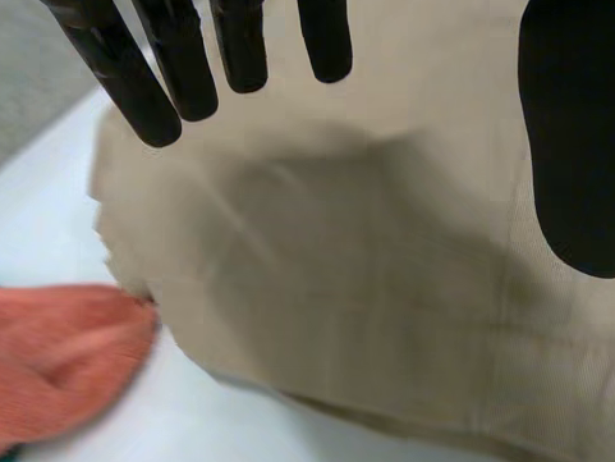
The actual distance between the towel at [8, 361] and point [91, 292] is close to 2 inches.
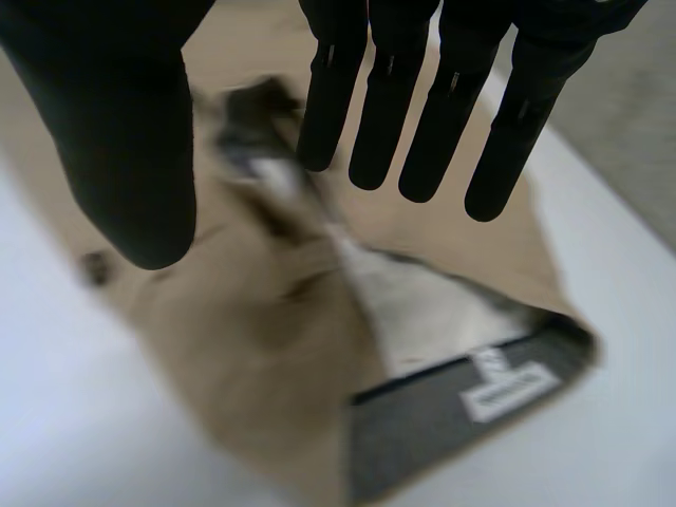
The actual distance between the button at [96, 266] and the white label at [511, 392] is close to 10 inches.
